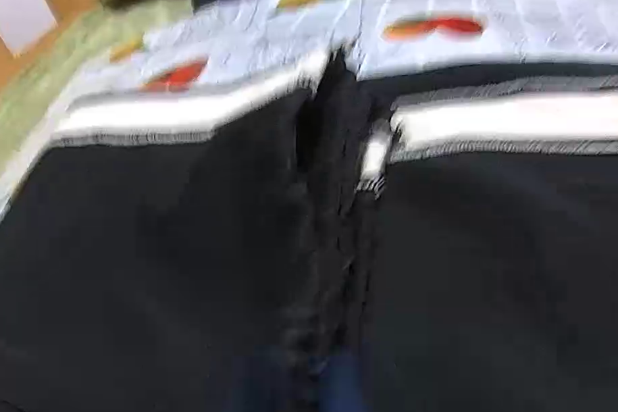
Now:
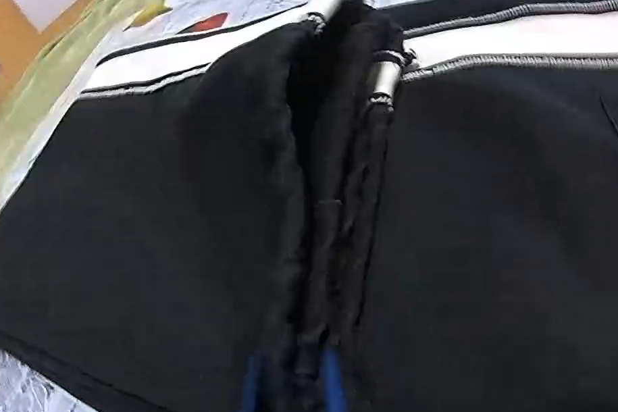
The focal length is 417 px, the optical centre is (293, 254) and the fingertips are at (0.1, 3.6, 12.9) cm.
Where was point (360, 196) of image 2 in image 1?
[345, 299]
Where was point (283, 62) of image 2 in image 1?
[267, 132]
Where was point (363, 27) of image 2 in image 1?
[347, 91]
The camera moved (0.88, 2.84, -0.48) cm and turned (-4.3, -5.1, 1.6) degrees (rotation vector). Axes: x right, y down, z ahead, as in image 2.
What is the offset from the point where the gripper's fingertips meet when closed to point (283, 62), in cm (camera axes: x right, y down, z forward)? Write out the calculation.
In image 1: (267, 132)
Lens distortion: too large to triangulate
Depth by eye ≈ 16.3 cm
Right of the camera ≈ -0.4 cm
Down from the camera ≈ -8.1 cm
Offset = (right, down, depth) - fingertips = (-0.4, -8.1, 16.3) - (0.1, 3.6, 12.9) = (-0.5, -11.7, 3.4) cm
If I closed now, would that point be between the fingertips? no
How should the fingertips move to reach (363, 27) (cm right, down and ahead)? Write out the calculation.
In image 1: (347, 91)
Lens distortion: too large to triangulate
Depth by eye ≈ 18.7 cm
Right of the camera ≈ 3.5 cm
Down from the camera ≈ -11.6 cm
Offset = (right, down, depth) - fingertips = (3.5, -11.6, 18.7) - (0.1, 3.6, 12.9) = (3.4, -15.2, 5.8) cm
If I closed now, would that point be between the fingertips? no
